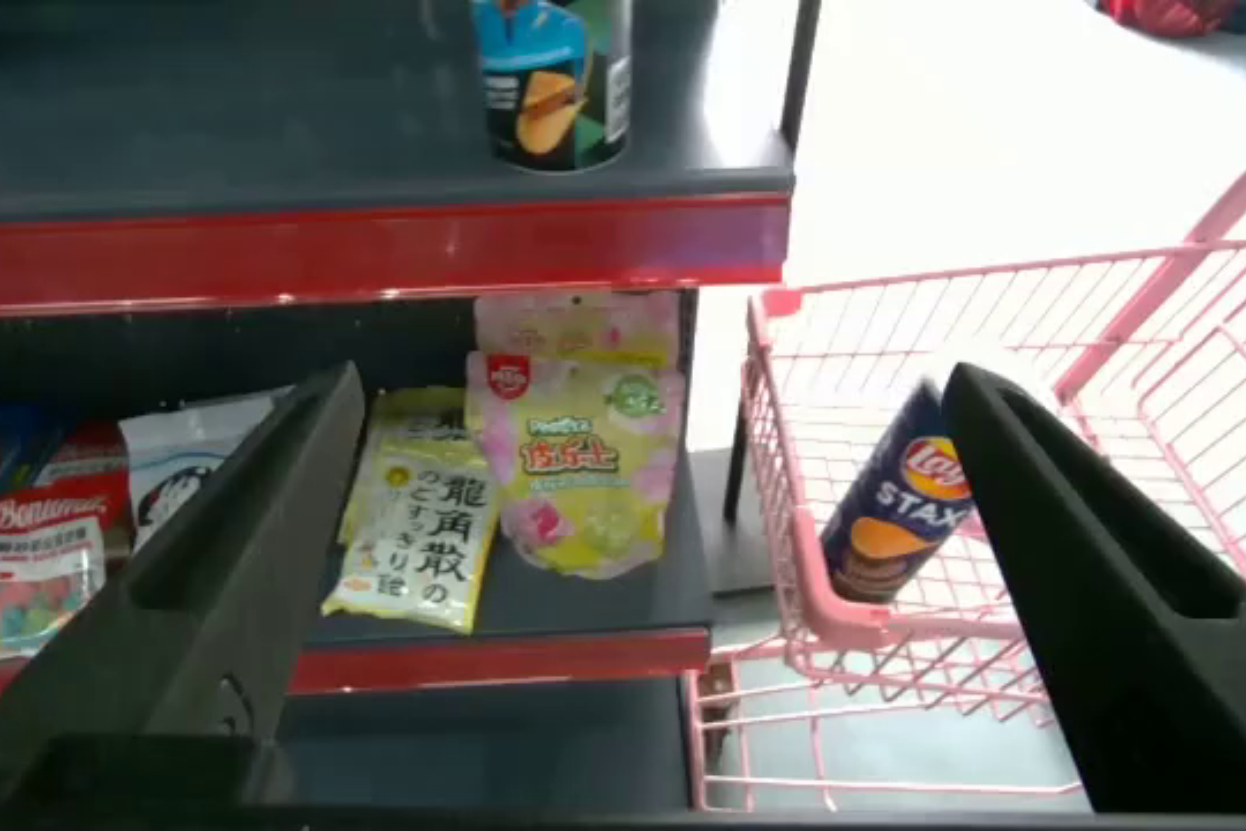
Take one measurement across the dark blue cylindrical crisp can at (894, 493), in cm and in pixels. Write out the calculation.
Actual span: about 6.3 cm
Edge pixels: (861, 472), (952, 531)
Span in pixels = sqrt((952 - 861)^2 + (531 - 472)^2) = 108 px
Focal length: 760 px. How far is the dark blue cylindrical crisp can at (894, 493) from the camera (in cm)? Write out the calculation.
Distance = focal length * actual span / span in pixels = 760 * 6.3 / 108 = 44.3 cm
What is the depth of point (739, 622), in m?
1.173
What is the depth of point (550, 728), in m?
0.967
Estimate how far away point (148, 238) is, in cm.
33.0
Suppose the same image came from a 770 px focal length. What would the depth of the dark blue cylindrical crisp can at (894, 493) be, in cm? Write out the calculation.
Distance = focal length * actual span / span in pixels = 770 * 6.3 / 108 = 44.9 cm
